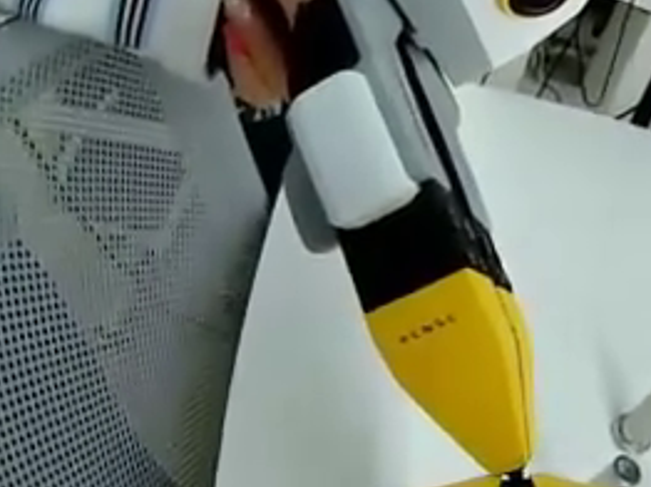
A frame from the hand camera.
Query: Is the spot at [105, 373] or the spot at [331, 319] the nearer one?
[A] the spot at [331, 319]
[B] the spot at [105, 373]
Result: B
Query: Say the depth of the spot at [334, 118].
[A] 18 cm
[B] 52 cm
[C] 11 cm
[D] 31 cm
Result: C
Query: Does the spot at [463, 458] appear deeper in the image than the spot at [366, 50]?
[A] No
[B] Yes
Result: B
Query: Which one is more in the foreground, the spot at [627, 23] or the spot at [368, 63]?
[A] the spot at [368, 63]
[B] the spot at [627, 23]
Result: A
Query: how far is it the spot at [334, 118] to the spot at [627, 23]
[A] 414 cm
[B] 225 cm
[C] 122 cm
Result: B
